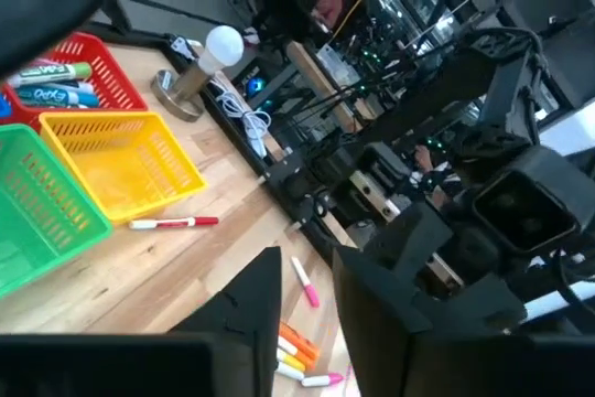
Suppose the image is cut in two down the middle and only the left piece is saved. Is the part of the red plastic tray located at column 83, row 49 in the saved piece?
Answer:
yes
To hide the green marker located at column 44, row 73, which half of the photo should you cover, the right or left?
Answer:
left
